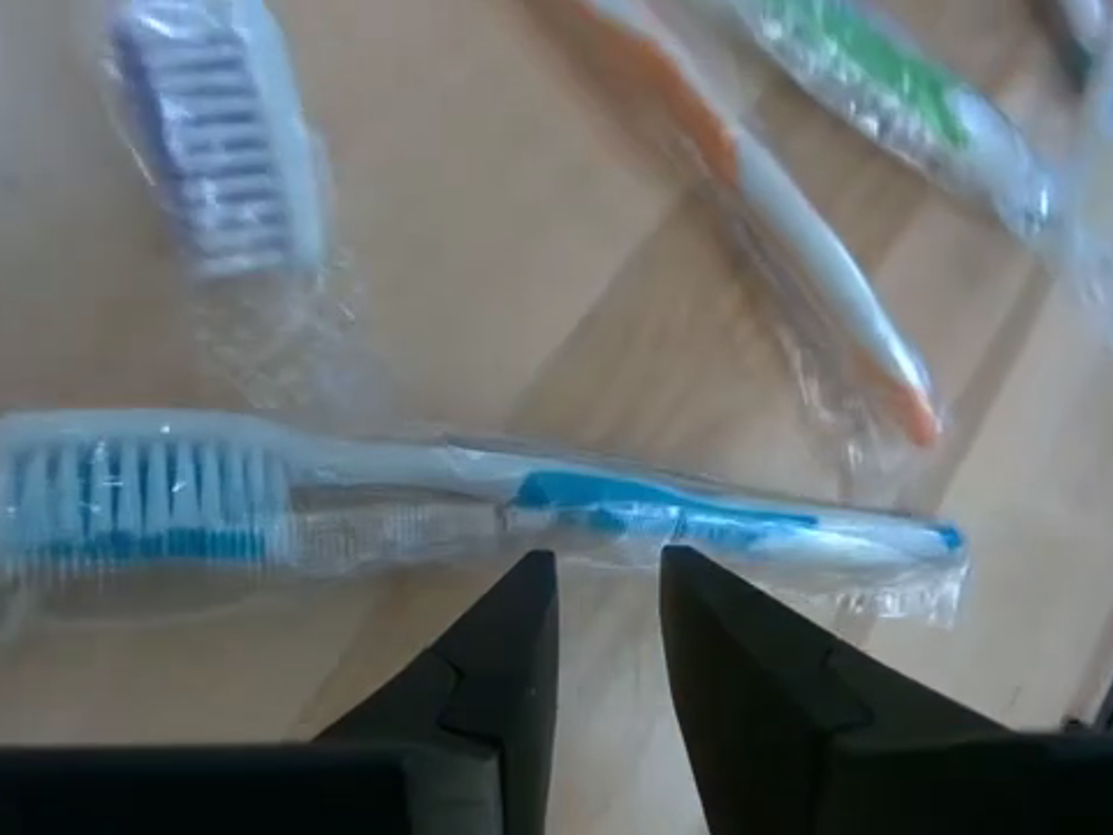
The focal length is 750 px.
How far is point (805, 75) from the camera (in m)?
0.135
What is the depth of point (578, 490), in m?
0.114
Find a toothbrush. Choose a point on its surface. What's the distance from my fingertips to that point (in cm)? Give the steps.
Where the fingertips would meet: at (614, 556), depth ≈ 11.0 cm
Toothbrush: at (202, 61), depth ≈ 8.4 cm
Ahead = object depth - fingertip depth = 8.4 - 11.0 = -2.6 cm
Right of the fingertips ≈ -4.9 cm
Down from the fingertips ≈ -6.0 cm
Distance = √(ahead² + right² + down²) = √((-2.6)² + (-4.9)² + (-6.0)²) = 8.2 cm
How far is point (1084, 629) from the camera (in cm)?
23.3
